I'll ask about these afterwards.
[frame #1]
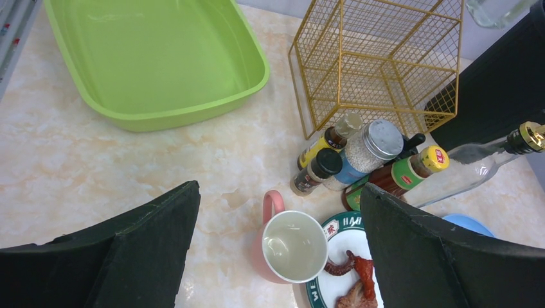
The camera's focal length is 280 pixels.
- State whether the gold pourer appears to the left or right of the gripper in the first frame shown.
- right
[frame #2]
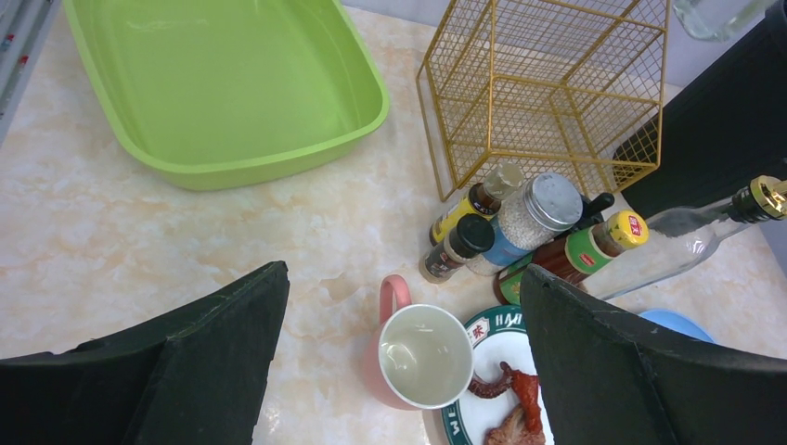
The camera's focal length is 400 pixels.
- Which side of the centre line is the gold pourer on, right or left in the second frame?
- right
